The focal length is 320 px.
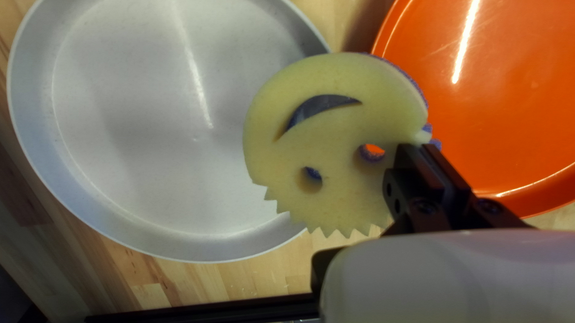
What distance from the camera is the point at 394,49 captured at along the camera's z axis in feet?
0.752

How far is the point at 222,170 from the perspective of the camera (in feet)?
0.922

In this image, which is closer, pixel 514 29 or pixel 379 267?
pixel 379 267

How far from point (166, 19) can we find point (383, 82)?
0.161 m

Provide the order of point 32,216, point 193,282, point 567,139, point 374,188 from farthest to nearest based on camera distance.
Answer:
point 193,282 > point 32,216 > point 567,139 > point 374,188

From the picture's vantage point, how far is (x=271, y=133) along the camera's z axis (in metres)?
0.157

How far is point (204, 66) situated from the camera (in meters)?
0.234

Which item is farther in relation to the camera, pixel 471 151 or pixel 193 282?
pixel 193 282

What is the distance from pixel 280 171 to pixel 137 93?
0.148 meters

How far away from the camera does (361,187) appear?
0.532 feet

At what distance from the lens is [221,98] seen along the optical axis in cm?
24.7

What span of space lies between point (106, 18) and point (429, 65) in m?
0.230

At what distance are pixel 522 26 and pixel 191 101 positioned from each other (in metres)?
0.246

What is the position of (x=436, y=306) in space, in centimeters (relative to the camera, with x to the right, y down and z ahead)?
(2.9, 2.7, 6.2)

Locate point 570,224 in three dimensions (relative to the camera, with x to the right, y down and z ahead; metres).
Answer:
(0.290, 0.057, 0.325)

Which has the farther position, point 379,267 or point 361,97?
point 361,97

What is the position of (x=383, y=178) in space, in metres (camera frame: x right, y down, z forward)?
(0.046, 0.005, 0.150)

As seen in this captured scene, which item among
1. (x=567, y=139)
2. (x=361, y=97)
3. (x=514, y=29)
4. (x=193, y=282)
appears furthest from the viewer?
(x=193, y=282)

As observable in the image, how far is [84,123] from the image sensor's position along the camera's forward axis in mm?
255

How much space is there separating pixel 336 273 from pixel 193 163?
0.226 metres

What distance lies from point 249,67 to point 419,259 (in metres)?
0.197

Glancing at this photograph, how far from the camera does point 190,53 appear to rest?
22.9 centimetres

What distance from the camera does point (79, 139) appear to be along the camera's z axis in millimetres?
262
